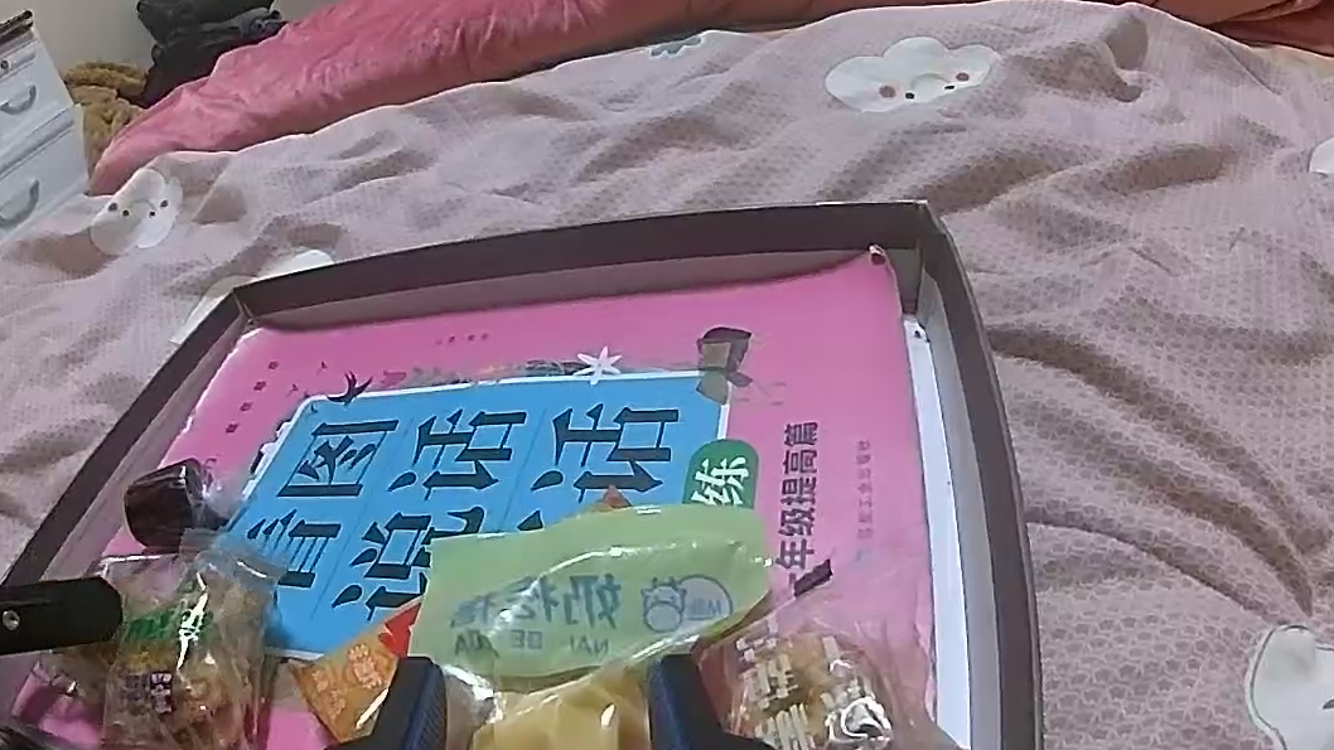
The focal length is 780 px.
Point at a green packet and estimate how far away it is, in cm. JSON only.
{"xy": [594, 589], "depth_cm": 15.9}
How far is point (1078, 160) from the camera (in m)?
0.246
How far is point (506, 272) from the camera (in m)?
0.299
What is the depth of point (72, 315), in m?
0.458
